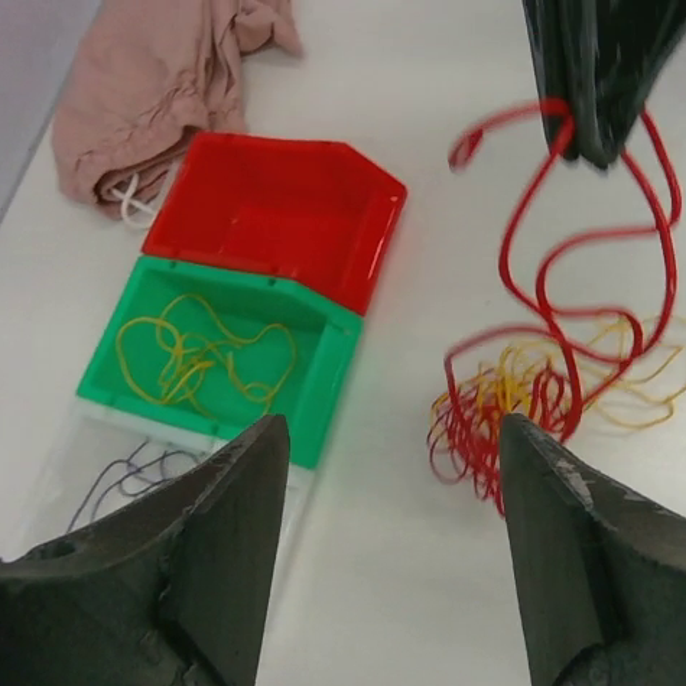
Judging by the image, how wide do you think the green box at (252, 299) is?
Answer: about 11.9 cm
Need the closer of the green box at (252, 299) and the red box at (280, 208) to the camera.
Answer: the green box
What is the longest dimension of the green box at (252, 299)?
Answer: about 18.3 cm
